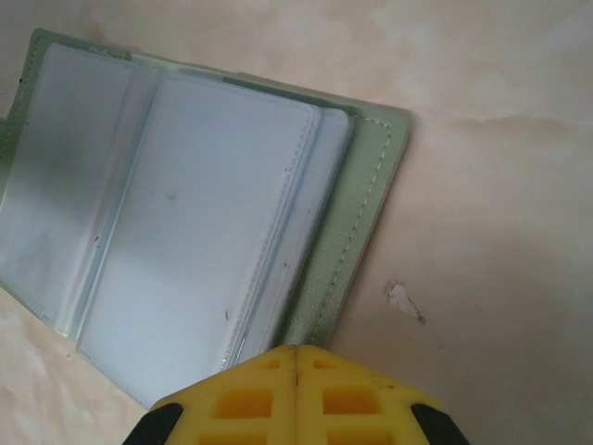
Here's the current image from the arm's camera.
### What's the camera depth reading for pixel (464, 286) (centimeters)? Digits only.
8.3

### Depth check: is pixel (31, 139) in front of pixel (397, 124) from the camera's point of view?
No.

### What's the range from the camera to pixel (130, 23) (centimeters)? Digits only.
13.4

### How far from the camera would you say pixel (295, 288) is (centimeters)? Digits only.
9.6

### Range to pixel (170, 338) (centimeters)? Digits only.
10.5

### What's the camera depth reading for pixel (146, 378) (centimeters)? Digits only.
10.9

